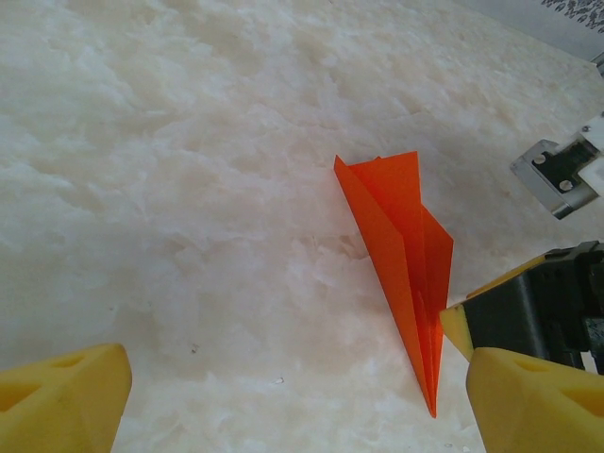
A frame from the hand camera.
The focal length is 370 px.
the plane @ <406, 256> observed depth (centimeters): 28.7
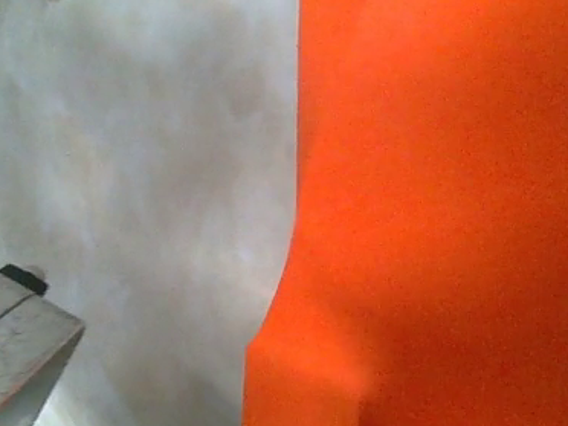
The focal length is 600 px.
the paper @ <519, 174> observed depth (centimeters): 6.8
